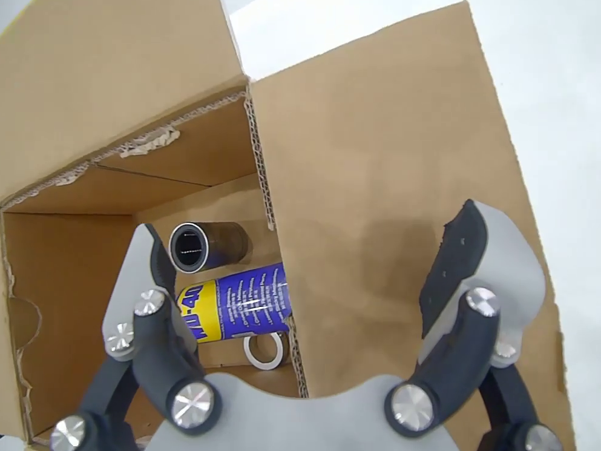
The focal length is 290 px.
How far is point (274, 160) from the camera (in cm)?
16.5
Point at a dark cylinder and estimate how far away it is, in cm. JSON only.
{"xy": [204, 245], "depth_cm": 28.2}
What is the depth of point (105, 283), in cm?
35.1
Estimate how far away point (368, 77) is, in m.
0.152
